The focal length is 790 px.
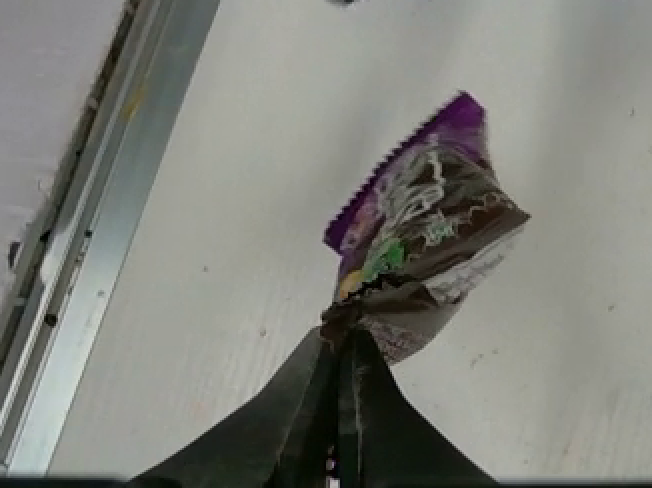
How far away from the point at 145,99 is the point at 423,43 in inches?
5.07

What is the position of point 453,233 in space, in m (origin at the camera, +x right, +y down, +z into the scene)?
(0.023, -0.002, 0.139)

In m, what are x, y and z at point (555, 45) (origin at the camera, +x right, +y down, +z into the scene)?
(0.098, -0.085, 0.330)

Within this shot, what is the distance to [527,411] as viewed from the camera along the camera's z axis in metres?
0.295

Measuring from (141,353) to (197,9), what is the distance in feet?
0.527

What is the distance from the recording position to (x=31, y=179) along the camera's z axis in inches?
14.05

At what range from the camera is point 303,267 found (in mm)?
326

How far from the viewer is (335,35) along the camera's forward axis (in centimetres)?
35.0

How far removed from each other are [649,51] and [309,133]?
0.147m

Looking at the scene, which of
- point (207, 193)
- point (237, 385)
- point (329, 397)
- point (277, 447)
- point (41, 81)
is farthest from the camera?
point (41, 81)

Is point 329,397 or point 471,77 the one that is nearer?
point 329,397

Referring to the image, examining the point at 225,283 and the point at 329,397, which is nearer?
the point at 329,397

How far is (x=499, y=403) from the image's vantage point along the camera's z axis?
0.977ft

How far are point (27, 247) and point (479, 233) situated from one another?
0.265 meters

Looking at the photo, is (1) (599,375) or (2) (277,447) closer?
(2) (277,447)

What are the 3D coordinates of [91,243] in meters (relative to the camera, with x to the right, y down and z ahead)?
(-0.104, 0.000, 0.353)

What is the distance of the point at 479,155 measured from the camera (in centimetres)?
17.0

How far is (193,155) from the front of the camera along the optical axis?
1.141 ft

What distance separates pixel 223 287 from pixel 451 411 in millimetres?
107

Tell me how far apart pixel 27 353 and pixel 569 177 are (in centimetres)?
24.2

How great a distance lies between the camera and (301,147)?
33.9cm

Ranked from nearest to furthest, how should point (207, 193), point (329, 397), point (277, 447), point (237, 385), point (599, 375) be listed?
point (277, 447)
point (329, 397)
point (599, 375)
point (237, 385)
point (207, 193)

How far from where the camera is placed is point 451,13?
0.342m
